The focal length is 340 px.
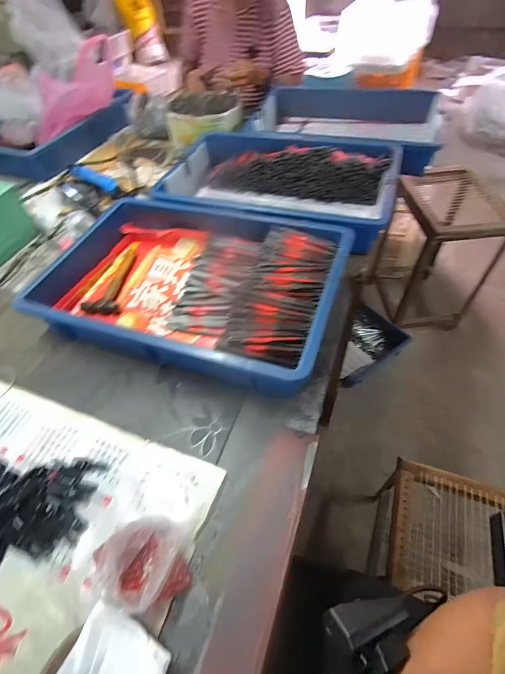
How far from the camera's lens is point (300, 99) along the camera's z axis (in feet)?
3.456

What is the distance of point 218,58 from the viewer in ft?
3.677

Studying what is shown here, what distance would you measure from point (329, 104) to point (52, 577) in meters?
1.274

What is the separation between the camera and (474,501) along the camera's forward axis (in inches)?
25.75

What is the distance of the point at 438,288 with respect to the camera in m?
1.216

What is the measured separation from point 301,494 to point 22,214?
0.737 meters

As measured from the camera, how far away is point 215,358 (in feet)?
1.353

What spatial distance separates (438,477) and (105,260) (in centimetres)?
76.9

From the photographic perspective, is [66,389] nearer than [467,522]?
Yes

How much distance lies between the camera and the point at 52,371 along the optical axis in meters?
0.492

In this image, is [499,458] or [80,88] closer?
[80,88]

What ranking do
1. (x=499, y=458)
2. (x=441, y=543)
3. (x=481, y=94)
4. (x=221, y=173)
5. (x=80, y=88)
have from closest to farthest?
(x=441, y=543) < (x=221, y=173) < (x=80, y=88) < (x=499, y=458) < (x=481, y=94)

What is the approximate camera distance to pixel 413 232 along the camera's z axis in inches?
49.22

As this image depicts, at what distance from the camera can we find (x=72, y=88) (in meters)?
0.820

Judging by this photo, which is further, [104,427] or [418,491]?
[418,491]

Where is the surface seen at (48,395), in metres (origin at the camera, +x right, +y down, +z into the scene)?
(-0.285, 0.082, 0.477)

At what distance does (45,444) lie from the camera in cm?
42.7

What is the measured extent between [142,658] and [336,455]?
70.7 centimetres

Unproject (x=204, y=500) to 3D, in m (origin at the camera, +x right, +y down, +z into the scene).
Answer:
(-0.052, 0.177, 0.369)

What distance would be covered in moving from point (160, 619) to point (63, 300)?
458 mm

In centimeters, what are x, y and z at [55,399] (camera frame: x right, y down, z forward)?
(-27.1, 8.6, 46.9)

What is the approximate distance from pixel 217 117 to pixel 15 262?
54.5 cm

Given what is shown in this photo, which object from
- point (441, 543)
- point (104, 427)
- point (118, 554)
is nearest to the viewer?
point (118, 554)
